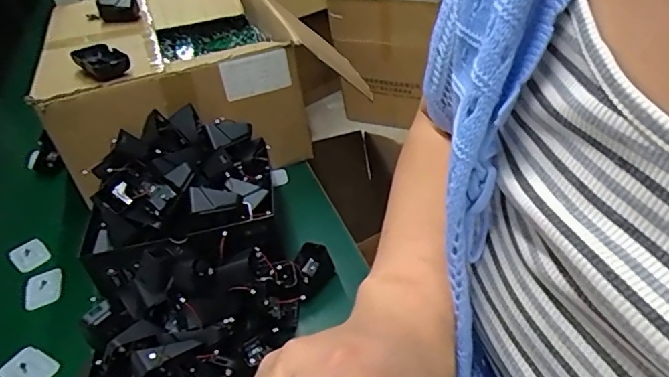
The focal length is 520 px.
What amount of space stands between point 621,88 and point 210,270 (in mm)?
530

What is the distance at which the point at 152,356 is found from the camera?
492mm

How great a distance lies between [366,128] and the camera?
101.98 inches

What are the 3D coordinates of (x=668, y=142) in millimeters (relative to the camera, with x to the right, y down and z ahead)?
(97, -13, 145)

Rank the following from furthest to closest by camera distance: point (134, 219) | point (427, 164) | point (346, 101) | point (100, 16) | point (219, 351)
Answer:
point (346, 101), point (100, 16), point (134, 219), point (219, 351), point (427, 164)

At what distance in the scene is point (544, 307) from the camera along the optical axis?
18.9 cm

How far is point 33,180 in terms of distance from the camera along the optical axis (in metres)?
1.00

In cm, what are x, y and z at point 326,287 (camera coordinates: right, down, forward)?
(-0.9, 12.5, 66.0)

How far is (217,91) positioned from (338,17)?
1.56m

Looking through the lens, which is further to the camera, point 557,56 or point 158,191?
point 158,191

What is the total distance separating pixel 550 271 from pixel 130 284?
601 millimetres

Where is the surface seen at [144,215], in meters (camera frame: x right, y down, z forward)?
(-0.232, 0.034, 0.658)

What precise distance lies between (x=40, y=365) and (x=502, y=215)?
63.2 cm

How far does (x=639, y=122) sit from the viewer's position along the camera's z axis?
152 mm

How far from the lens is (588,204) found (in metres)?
0.17

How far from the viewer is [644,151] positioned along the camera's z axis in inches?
6.02

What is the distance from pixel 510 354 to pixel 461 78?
0.12 metres

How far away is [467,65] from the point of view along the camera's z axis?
0.767 feet

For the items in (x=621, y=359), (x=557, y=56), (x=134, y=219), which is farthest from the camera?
(x=134, y=219)

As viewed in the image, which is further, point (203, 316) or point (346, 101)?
point (346, 101)

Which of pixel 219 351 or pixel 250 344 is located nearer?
pixel 219 351

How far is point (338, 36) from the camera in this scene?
217.8 centimetres
